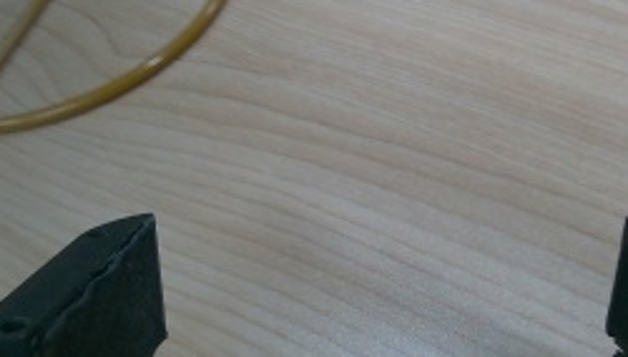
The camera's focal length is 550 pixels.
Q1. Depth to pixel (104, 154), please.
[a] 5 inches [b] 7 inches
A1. [b]

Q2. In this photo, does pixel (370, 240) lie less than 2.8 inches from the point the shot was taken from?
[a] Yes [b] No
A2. [b]

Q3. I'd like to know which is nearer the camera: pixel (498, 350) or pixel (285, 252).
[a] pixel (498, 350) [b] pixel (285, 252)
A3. [a]

